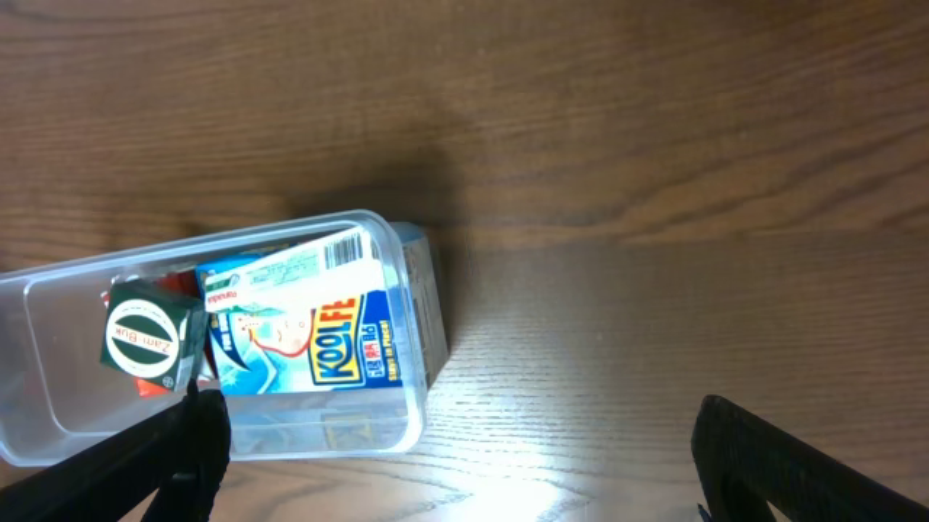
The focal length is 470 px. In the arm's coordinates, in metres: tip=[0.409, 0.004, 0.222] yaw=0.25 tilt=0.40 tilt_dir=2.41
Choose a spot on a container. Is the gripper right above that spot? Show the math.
Container: at (73, 403)
Where the gripper would land: (539, 277)
Gap right in the picture ~ -0.351 m
Gap up in the picture ~ -0.106 m
Picture right, in the arm's axes = (cos(yaw), sin(yaw)) = (cos(0.25), sin(0.25)) = (0.969, 0.247)
Picture up, in the arm's axes = (-sin(yaw), cos(yaw)) = (-0.247, 0.969)
Move = gap right * picture right + gap up * picture up = -0.351 * (0.969, 0.247) + (-0.106) * (-0.247, 0.969) = (-0.314, -0.189) m
New position = tip + move = (0.409, 0.004) + (-0.314, -0.189) = (0.095, -0.185) m
Length of the move = sqrt((-0.314)**2 + (-0.189)**2) = 0.366 m
Lined up (within 0.02 m)? 0.366 >= 0.02, so no
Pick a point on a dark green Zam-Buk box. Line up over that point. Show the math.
Dark green Zam-Buk box: at (156, 318)
Where the gripper would land: (539, 277)
Gap right in the picture ~ -0.254 m
Gap up in the picture ~ -0.030 m
Picture right, in the arm's axes = (cos(yaw), sin(yaw)) = (cos(0.25), sin(0.25)) = (0.969, 0.247)
Picture up, in the arm's axes = (-sin(yaw), cos(yaw)) = (-0.247, 0.969)
Move = gap right * picture right + gap up * picture up = -0.254 * (0.969, 0.247) + (-0.030) * (-0.247, 0.969) = (-0.239, -0.092) m
New position = tip + move = (0.409, 0.004) + (-0.239, -0.092) = (0.170, -0.088) m
Length of the move = sqrt((-0.239)**2 + (-0.092)**2) = 0.256 m
Lined up to begin with (within 0.02 m)? 0.256 >= 0.02, so no
